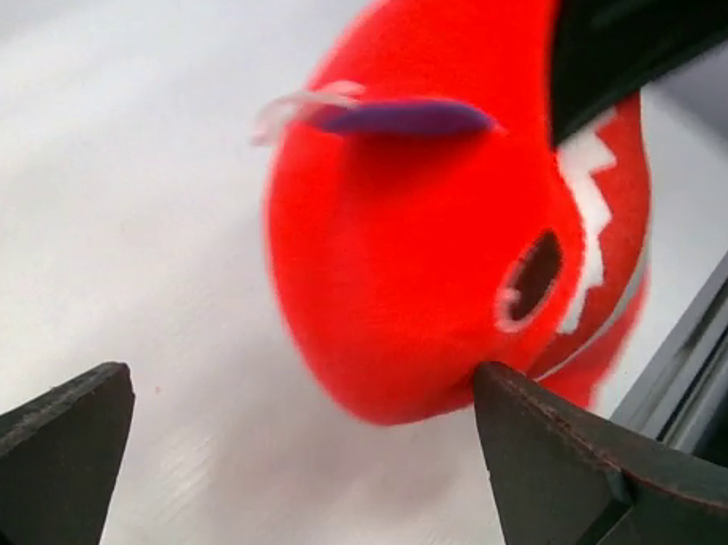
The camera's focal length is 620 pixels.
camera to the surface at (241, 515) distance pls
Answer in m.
The camera is 0.294m from the surface at (241, 515).
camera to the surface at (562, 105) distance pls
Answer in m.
The camera is 0.164m from the surface at (562, 105).
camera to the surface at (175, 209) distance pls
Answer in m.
The camera is 0.376m from the surface at (175, 209).
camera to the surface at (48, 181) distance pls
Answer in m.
The camera is 0.365m from the surface at (48, 181).
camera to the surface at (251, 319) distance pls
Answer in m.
The camera is 0.351m from the surface at (251, 319).
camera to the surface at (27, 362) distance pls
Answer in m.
The camera is 0.306m from the surface at (27, 362).
